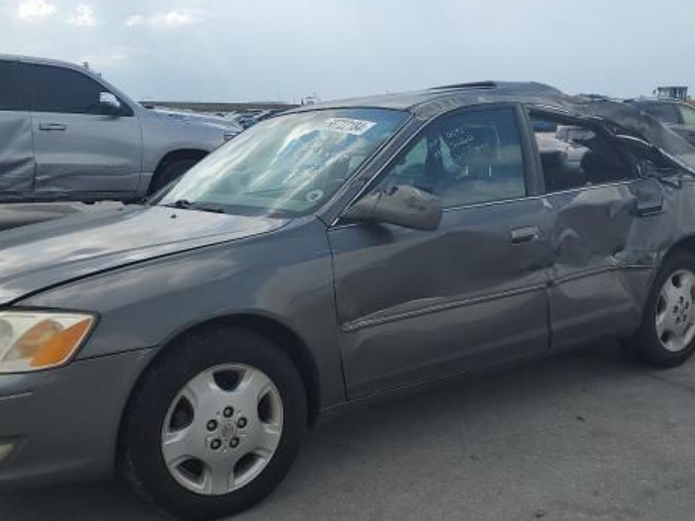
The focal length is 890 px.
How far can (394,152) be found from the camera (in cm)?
378

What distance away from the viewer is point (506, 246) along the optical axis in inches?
158

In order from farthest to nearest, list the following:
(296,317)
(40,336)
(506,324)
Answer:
(506,324)
(296,317)
(40,336)

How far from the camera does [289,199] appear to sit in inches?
147

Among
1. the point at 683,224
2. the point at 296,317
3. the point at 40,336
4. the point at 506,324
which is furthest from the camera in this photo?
the point at 683,224

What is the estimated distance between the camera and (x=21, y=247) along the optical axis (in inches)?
136

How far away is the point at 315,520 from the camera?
3.20 meters

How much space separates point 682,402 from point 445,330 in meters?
1.48

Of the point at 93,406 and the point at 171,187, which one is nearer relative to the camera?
the point at 93,406

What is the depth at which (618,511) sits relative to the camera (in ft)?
10.8

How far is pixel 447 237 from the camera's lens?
3.81m

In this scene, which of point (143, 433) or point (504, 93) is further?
point (504, 93)

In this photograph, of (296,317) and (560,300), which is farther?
(560,300)

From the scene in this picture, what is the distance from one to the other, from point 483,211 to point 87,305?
1868mm

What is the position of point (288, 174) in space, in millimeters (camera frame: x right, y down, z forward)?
(-262, -377, 3940)

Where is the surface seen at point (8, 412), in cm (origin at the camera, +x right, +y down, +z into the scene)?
(-106, 48, 273)

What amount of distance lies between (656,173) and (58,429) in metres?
3.43

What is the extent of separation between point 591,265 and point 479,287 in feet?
2.57

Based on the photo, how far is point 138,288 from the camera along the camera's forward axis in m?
2.98

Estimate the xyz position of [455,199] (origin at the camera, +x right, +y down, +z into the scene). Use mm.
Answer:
(473, -269, 3958)

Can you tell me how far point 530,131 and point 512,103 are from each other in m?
0.16

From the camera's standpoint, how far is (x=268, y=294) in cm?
323

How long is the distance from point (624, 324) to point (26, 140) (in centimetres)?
682
